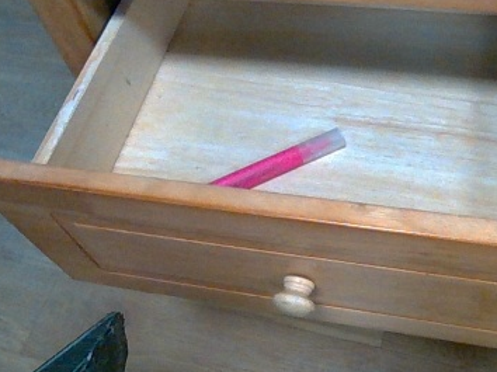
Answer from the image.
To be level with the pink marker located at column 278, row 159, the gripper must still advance 29 centimeters.
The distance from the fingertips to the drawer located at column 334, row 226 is 17 centimeters.
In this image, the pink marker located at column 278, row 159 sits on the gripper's left.
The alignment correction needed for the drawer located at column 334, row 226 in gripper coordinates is 1 centimeter to the right and 7 centimeters down.
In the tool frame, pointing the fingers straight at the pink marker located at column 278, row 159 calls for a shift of 2 centimeters to the left and 11 centimeters down.
